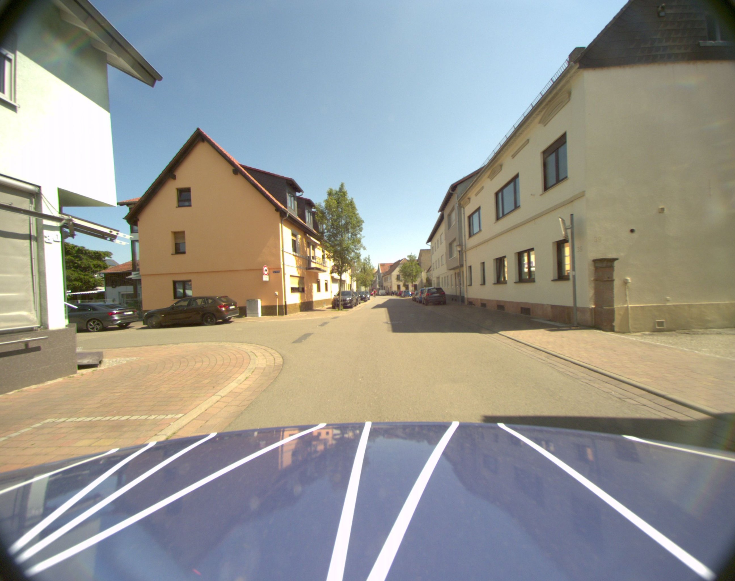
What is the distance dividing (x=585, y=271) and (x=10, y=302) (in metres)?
13.5

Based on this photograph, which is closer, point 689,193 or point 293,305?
point 689,193

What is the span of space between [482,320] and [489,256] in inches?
313

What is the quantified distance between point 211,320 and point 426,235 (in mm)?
37518

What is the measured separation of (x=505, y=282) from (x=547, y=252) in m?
3.86

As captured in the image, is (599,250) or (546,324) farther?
(599,250)

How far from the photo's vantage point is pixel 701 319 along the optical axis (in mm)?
7486

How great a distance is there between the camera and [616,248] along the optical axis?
298 inches

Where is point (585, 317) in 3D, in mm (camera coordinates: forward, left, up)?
(7995, -6694, -729)

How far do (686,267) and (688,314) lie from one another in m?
1.41

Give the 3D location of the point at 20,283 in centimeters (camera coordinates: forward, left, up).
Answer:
(448, 604, 18)

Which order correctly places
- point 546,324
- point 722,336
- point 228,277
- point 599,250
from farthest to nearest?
point 228,277 → point 599,250 → point 546,324 → point 722,336

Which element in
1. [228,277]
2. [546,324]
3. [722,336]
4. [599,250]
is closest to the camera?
[722,336]

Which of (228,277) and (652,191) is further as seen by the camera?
(228,277)

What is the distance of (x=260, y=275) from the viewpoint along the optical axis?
16088mm

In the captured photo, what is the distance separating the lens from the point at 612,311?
7.63 m

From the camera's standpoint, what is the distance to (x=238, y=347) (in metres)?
8.06

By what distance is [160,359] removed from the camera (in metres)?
6.72

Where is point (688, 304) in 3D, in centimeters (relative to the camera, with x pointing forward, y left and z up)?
(783, -969, -34)

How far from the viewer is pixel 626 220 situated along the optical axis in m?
7.89

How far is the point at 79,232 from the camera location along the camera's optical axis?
5370 millimetres

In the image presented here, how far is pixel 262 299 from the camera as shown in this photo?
16.1 meters

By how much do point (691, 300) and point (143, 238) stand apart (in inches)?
1024
